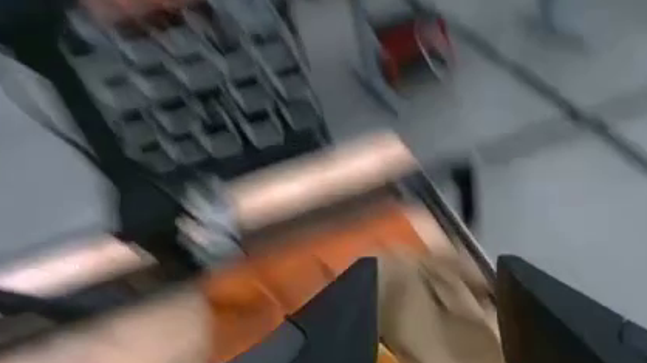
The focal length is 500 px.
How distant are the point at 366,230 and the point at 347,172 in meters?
0.149

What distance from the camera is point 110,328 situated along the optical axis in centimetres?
69.2

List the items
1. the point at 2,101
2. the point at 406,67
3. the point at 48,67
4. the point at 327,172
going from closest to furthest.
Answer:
the point at 48,67, the point at 327,172, the point at 406,67, the point at 2,101

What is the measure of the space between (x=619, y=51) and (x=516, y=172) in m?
1.230

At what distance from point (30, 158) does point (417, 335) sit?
3163 millimetres

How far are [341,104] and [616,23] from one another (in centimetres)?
177.7

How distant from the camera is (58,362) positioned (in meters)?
0.669

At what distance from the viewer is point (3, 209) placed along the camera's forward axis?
106.19 inches

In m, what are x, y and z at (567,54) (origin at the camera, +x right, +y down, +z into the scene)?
(1.393, -0.728, 2.713)

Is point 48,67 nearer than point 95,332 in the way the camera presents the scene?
Yes

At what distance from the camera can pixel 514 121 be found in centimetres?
232.2

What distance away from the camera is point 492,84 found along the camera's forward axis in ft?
8.652

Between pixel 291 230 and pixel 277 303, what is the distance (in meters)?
0.146

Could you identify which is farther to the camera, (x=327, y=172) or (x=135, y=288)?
(x=327, y=172)

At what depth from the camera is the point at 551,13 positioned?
3041 mm

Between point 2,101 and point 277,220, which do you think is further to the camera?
point 2,101

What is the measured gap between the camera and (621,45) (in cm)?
266.8

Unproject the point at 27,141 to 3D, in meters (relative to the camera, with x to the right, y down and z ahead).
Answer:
(-1.770, -0.240, 3.255)

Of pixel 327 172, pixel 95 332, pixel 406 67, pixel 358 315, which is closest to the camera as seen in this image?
pixel 358 315

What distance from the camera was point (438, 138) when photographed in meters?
2.354

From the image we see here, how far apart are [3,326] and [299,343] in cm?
79.2

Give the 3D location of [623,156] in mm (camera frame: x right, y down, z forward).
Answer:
(1258, -106, 1956)

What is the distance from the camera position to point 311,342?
0.220 feet
